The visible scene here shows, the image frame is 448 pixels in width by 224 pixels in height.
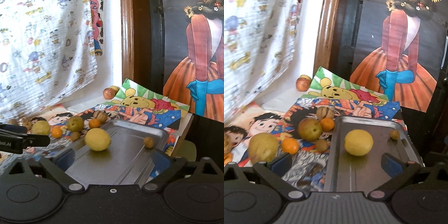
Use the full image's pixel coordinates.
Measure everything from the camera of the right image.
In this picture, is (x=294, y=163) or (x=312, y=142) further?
(x=312, y=142)

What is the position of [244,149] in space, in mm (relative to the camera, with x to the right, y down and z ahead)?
(-193, 76, 239)

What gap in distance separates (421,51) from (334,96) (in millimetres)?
656

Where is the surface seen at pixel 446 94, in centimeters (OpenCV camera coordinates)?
(79.9, -13.8, 77.6)

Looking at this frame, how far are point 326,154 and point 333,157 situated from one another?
26 mm

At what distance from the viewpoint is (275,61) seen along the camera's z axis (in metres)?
0.401

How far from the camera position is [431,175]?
65 millimetres

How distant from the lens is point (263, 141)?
8.28 inches

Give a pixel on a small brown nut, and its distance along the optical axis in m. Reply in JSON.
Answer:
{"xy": [394, 135], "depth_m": 0.344}

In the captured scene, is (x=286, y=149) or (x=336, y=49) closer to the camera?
(x=286, y=149)

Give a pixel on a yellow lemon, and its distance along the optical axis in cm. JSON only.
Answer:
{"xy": [358, 142], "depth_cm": 26.5}

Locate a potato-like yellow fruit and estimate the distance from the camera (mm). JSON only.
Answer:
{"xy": [263, 148], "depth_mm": 202}

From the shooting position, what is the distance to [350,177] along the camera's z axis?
0.231 metres

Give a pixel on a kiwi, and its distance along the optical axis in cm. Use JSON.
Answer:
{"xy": [321, 145], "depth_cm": 27.6}

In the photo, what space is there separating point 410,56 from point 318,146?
0.809 m

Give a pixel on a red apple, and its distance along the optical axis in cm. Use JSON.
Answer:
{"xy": [302, 84], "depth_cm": 57.5}

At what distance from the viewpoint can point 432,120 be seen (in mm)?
880

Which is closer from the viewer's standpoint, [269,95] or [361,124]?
[361,124]

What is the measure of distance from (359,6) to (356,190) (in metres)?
0.924

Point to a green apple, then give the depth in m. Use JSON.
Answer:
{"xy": [310, 129], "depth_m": 0.278}

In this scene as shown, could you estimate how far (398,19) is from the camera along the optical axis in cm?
65.9

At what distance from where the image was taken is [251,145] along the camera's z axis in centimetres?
20.2

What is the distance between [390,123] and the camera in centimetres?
41.0
